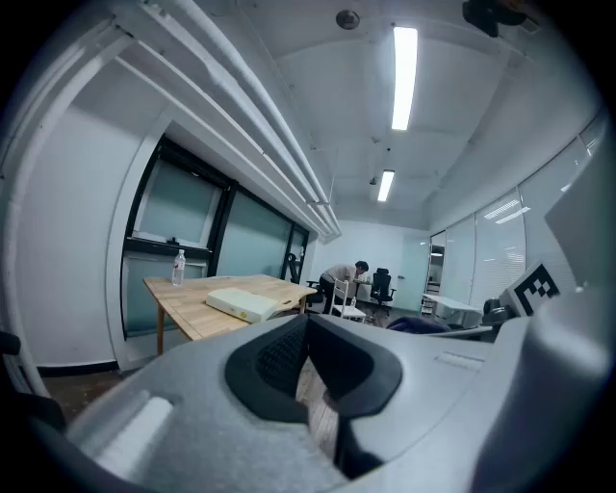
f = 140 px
sensor-to-point at column 214, row 243 distance (metres): 1.45
the point at column 385, row 305 depth (from camera) (metres): 3.80
the point at column 191, row 252/the point at column 418, row 281 farther from lens: point at column 418, row 281
true distance the point at column 416, row 201 to the point at column 385, row 305 (metres): 3.44
camera depth of the point at column 416, row 201 (metres): 4.00
the point at column 288, row 296 distance to camera (metres): 1.19
the point at column 307, row 210 camera range (metres): 2.91
